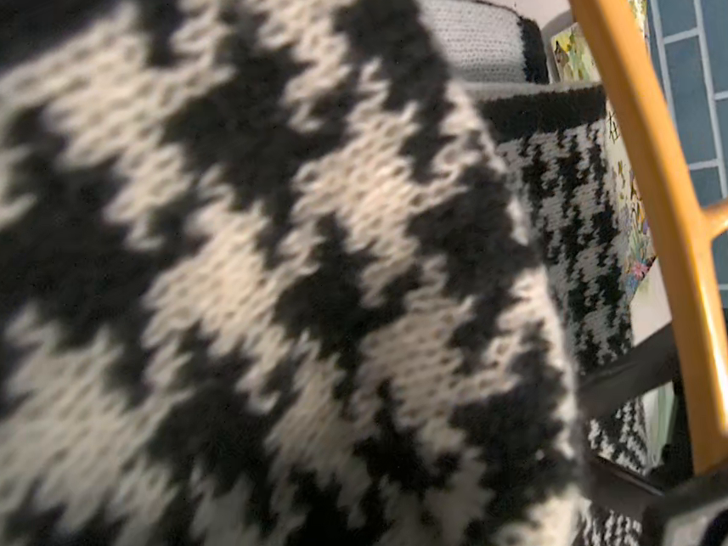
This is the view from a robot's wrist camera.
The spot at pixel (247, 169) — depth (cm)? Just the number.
6.8
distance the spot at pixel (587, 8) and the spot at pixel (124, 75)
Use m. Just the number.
0.057
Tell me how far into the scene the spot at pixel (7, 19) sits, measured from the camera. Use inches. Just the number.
2.3
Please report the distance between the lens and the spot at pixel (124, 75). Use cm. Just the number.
6.1
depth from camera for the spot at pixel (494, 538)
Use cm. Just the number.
7.4
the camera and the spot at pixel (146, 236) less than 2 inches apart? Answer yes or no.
no
